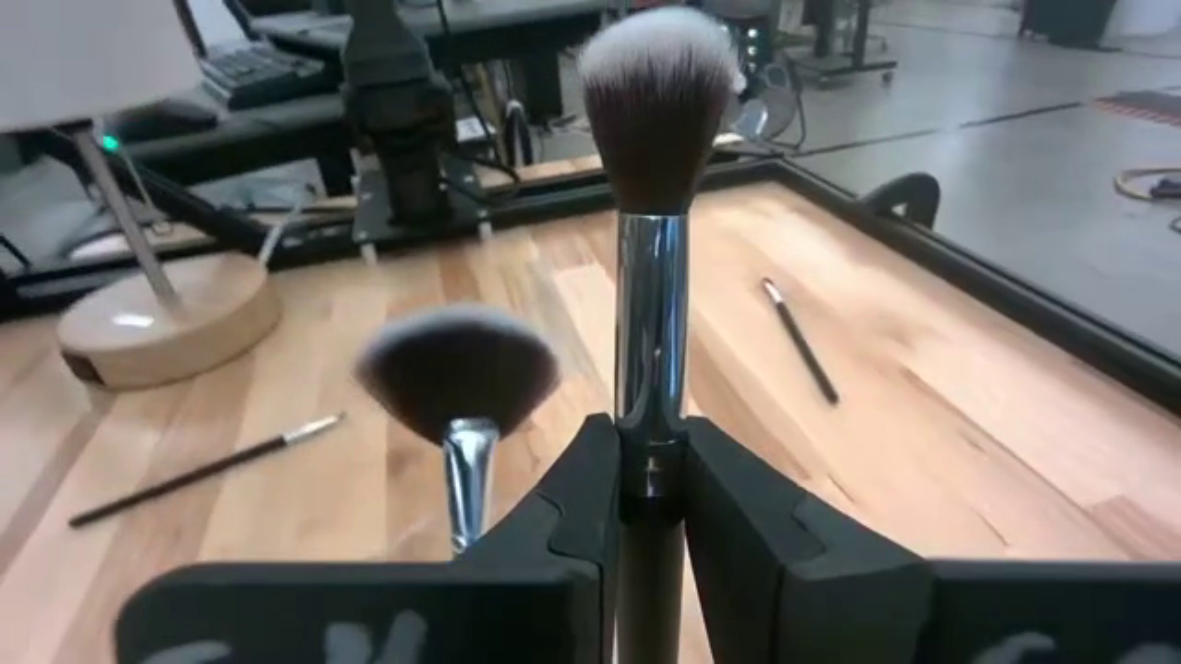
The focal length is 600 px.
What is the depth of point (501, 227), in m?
0.576
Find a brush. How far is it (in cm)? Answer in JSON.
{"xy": [456, 366], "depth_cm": 18.3}
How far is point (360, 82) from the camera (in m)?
0.474
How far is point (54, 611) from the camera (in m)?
0.262
